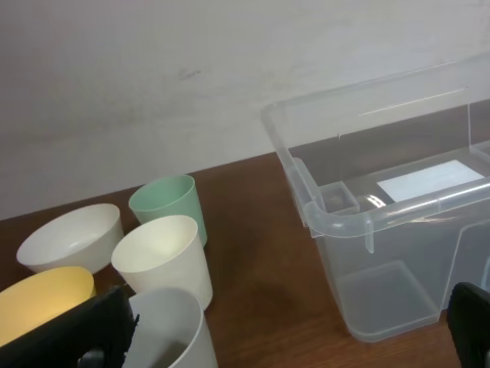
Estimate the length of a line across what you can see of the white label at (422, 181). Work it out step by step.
Actual size ≈ 12.3 cm
Edge pixels: (385, 192), (469, 168)
Size in pixels = √((469 − 385)² + (192 − 168)²) = 87 px
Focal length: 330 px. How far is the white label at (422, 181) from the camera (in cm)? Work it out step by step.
Depth = focal length × actual size ÷ size in pixels = 330 × 12.3 ÷ 87 = 46.7 cm
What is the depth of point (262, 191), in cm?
50.6
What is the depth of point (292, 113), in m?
0.413
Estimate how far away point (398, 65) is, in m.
0.611
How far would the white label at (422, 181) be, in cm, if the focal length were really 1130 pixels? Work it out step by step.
Depth = focal length × actual size ÷ size in pixels = 1130 × 12.3 ÷ 87 = 159.8 cm
